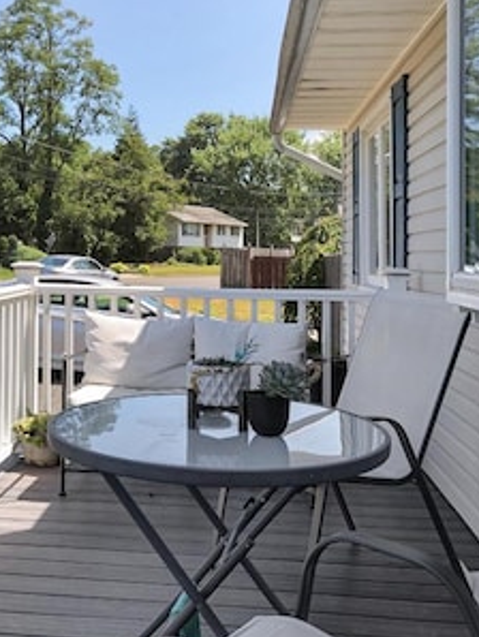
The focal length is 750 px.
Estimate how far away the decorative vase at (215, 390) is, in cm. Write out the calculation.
Opposite edges: (188, 385), (249, 385)
True span ≈ 18.9 cm
Apparent span = 249 − 188 = 61 px
Depth = focal length × true span ÷ apparent span = 750 × 18.9 ÷ 61 = 232.4 cm
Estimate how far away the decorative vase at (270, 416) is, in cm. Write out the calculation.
Opposite edges: (265, 390), (265, 437)
True span ≈ 13.4 cm
Apparent span = 437 − 390 = 47 px
Depth = focal length × true span ÷ apparent span = 750 × 13.4 ÷ 47 = 213.8 cm
